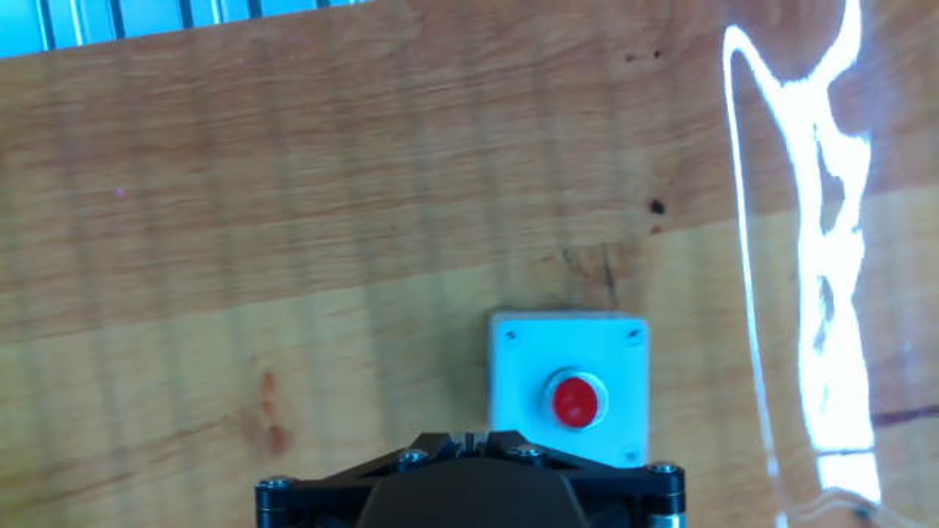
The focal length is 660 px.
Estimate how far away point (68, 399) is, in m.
0.392
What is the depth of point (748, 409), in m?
0.415
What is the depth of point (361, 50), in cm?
39.6
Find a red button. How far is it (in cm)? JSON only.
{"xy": [575, 398], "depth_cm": 31.1}
